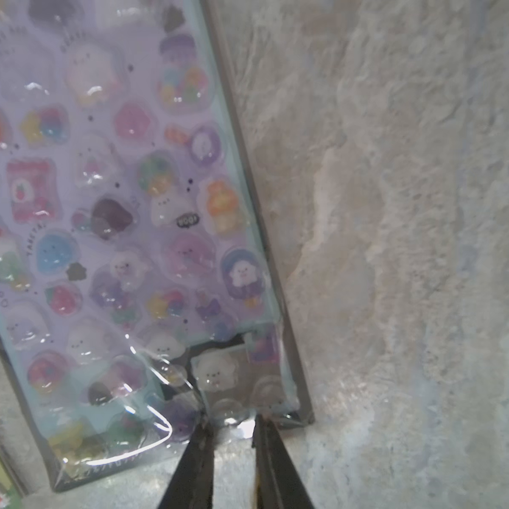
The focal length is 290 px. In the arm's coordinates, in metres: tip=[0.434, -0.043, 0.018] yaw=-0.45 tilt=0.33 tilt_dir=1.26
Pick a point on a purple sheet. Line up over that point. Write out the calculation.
Purple sheet: pixel (85, 176)
Spot straight below the gripper: (236, 427)
Gap right in the image: about -0.046 m
Gap up in the image: about 0.077 m
Image right, in the arm's axes = (cos(yaw), sin(yaw)) = (cos(-0.45), sin(-0.45)) = (0.900, -0.435)
Image up, in the arm's axes = (-sin(yaw), cos(yaw)) = (0.435, 0.900)
Move = gap right * image right + gap up * image up = -0.046 * (0.900, -0.435) + 0.077 * (0.435, 0.900) = (-0.008, 0.089) m
New position = tip + move = (0.434, -0.043) + (-0.008, 0.089) = (0.426, 0.046) m
Length of the move = sqrt((-0.008)^2 + 0.089^2) = 0.089 m
Lined up before moving (within 0.02 m)? 0.089 >= 0.02, so no
